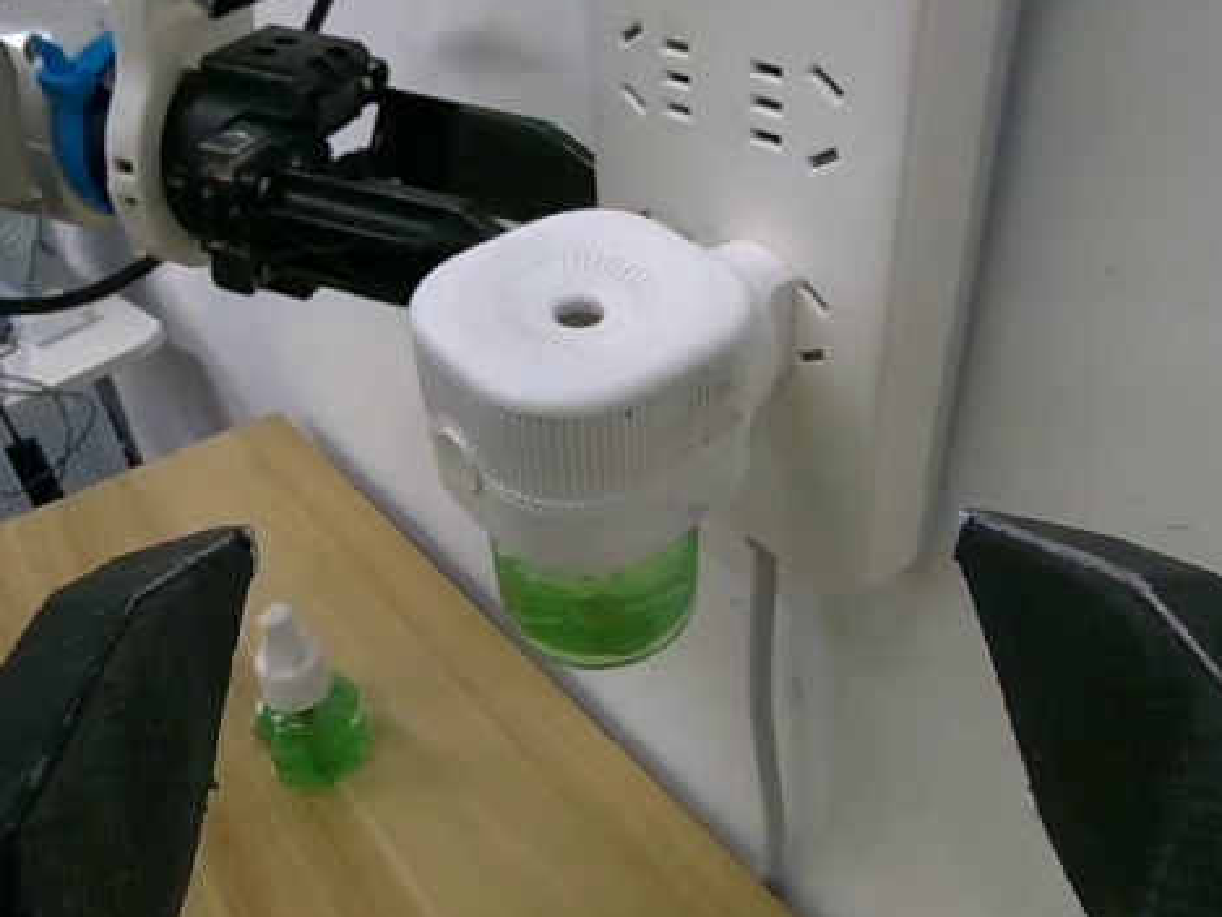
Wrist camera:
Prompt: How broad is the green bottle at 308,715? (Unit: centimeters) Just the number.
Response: 4

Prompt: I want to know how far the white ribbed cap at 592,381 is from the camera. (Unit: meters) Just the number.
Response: 0.14

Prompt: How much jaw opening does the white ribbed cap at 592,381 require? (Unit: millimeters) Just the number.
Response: 53

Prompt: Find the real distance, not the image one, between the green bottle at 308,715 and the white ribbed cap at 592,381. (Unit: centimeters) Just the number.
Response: 30

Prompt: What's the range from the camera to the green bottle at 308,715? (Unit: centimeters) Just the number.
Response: 40

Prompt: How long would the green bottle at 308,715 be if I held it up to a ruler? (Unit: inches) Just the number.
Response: 3

